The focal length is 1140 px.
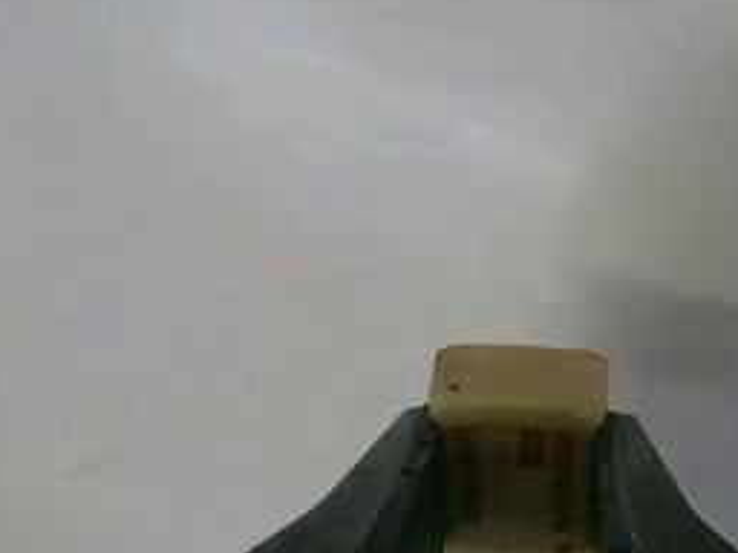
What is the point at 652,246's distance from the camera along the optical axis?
0.512 feet

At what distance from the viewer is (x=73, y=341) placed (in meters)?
0.207

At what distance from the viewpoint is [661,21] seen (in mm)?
142

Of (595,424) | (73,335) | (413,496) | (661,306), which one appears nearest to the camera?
(413,496)

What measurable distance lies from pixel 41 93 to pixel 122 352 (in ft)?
0.151

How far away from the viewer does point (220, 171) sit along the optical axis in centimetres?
17.9

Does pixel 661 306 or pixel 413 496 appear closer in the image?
pixel 413 496

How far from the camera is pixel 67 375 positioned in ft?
0.693

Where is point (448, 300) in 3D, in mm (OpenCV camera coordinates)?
(12, 4, 173)

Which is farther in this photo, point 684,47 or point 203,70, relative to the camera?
point 203,70

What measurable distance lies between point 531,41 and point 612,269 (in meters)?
0.035

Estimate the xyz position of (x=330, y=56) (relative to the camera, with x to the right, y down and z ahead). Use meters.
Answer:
(-0.005, -0.031, 0.163)

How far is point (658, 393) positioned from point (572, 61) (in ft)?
0.171

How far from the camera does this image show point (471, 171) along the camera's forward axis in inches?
6.38

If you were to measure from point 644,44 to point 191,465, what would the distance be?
0.114m

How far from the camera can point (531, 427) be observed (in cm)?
13.8

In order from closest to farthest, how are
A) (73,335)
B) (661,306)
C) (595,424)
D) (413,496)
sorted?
(413,496)
(595,424)
(661,306)
(73,335)

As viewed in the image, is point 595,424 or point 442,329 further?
point 442,329

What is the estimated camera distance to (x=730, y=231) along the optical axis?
15.0cm

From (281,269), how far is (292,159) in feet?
0.063

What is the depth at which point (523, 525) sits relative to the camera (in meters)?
0.143

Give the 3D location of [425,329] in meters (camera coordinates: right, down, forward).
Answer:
(0.009, 0.008, 0.177)
